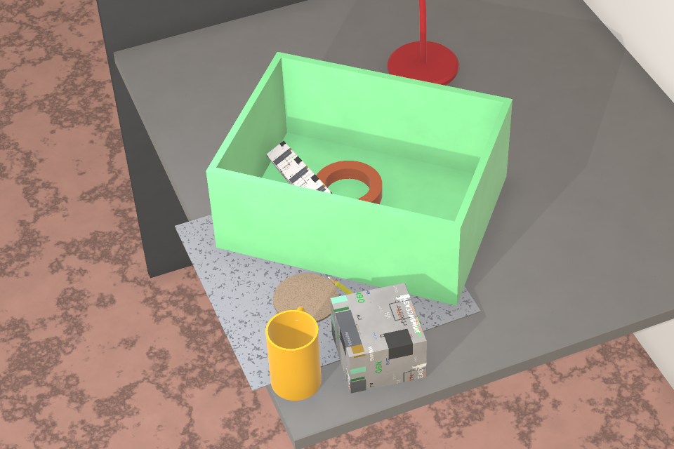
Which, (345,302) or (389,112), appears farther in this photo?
(389,112)

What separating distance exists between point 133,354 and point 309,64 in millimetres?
891

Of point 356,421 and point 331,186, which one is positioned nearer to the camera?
point 356,421

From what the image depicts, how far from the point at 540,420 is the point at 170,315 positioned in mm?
807

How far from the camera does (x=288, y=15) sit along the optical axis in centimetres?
267.7

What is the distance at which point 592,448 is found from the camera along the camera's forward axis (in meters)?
2.714

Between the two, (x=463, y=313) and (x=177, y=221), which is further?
(x=177, y=221)

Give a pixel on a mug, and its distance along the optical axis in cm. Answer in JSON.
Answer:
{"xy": [293, 364], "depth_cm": 197.6}

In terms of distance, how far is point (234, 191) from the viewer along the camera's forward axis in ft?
7.034

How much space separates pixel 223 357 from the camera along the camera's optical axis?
2.900 m

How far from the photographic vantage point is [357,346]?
199.3 cm

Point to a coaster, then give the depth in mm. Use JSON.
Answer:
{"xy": [305, 295], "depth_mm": 2172}

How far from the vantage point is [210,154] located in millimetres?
2411

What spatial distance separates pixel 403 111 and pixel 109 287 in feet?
3.298

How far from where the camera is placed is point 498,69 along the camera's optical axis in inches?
100.25

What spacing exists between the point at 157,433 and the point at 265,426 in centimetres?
21.2

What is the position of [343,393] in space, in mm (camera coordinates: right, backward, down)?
(10, -2045, 247)

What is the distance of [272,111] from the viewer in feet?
7.655

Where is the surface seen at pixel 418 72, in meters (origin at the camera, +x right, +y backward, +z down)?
(0.145, -2.518, -0.272)
